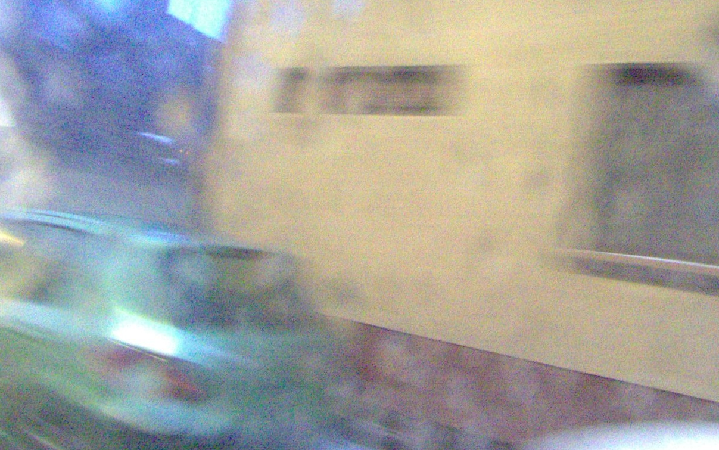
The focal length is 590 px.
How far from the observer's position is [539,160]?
4.75m

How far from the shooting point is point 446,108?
539 cm

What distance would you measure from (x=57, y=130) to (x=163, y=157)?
2437 mm

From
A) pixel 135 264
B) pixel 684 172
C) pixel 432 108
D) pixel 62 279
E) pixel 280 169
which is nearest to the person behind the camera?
pixel 135 264

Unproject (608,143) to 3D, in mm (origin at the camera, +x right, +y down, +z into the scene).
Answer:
(2036, -641, 4676)

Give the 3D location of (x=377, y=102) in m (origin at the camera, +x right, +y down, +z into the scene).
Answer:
(0.19, -1.13, 5.73)

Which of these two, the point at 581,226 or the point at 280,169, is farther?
the point at 280,169

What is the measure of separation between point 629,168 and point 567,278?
3.23 ft

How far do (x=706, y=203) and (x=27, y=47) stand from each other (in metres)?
11.7

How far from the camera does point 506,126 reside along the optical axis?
493 centimetres

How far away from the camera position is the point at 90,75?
1278 centimetres

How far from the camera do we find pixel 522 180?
4833mm

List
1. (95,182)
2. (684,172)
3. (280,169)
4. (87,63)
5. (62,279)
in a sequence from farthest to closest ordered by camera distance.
1. (87,63)
2. (95,182)
3. (280,169)
4. (684,172)
5. (62,279)

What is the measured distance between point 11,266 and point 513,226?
3.52 meters

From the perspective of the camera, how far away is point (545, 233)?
4692 millimetres

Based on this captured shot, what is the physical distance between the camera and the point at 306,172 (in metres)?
6.06

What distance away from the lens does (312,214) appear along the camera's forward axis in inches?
235

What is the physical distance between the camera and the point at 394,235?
5.43 meters

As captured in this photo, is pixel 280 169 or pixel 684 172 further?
pixel 280 169

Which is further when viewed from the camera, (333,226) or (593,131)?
(333,226)

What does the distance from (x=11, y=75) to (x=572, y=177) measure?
393 inches

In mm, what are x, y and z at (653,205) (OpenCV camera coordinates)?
(2345, -147, 4515)

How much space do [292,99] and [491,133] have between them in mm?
2381
